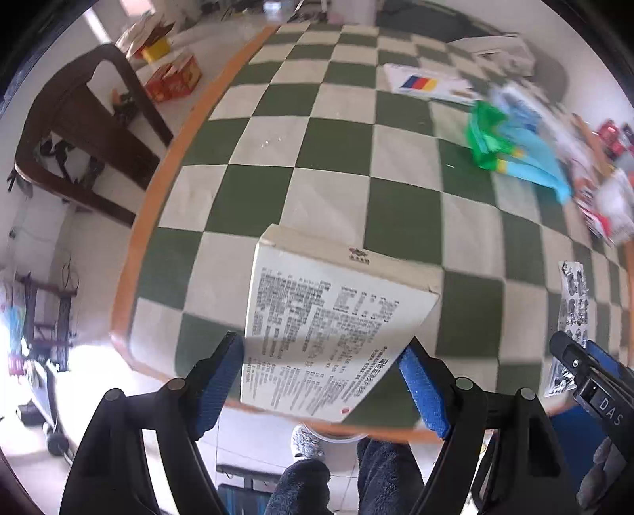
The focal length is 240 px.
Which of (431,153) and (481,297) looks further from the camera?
(431,153)

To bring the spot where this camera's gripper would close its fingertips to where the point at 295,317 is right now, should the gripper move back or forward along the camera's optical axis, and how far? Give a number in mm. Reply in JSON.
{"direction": "back", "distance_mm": 31}

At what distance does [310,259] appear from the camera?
0.284 feet

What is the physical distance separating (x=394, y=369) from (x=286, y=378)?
0.325 feet

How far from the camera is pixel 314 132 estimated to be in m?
0.24

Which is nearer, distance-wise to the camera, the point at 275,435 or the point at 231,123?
the point at 231,123

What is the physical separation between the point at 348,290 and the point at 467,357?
0.16m

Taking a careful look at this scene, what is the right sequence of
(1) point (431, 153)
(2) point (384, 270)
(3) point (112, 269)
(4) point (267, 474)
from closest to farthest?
(2) point (384, 270)
(1) point (431, 153)
(4) point (267, 474)
(3) point (112, 269)

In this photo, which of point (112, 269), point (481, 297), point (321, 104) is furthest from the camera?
point (112, 269)

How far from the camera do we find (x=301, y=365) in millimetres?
116

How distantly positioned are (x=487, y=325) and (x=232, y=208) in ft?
0.87

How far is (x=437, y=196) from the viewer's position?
0.21m

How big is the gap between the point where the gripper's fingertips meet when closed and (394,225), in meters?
0.12

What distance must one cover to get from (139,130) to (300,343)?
7.105 ft

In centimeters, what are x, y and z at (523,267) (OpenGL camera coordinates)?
(21.5, 0.2, -18.8)

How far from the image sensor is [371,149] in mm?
227

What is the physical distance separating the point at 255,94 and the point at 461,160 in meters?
0.28

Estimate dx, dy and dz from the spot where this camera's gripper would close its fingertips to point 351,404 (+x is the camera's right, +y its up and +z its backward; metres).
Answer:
(0.021, -0.050, -0.005)

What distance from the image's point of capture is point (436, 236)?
20.2cm

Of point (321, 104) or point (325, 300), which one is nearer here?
point (325, 300)

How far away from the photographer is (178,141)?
0.25m

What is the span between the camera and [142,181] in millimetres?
548

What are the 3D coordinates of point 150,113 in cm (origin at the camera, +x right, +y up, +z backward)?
(-51.8, 47.9, -49.6)

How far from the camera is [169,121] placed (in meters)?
1.26

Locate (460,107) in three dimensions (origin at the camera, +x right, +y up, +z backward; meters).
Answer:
(0.198, 0.227, -0.241)

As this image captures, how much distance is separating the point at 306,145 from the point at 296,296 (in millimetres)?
197

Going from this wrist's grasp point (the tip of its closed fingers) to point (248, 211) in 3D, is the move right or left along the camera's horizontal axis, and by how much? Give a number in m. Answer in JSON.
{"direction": "left", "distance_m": 0.066}
